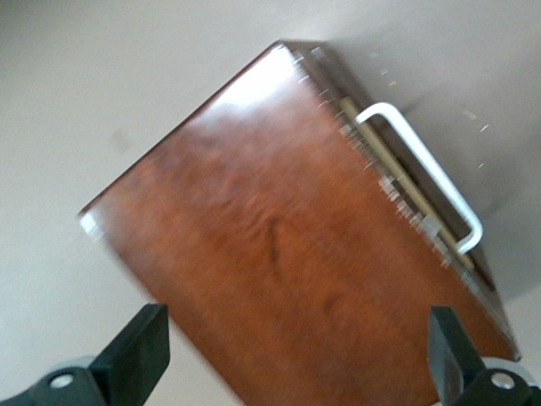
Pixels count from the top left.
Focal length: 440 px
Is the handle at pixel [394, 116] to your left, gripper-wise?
no
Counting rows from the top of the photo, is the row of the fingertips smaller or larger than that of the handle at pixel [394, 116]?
The row number is larger for the fingertips.
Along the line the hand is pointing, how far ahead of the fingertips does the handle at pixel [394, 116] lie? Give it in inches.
Around 10 inches forward.
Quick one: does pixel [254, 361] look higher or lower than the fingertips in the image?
In the image, pixel [254, 361] appears lower than the fingertips.
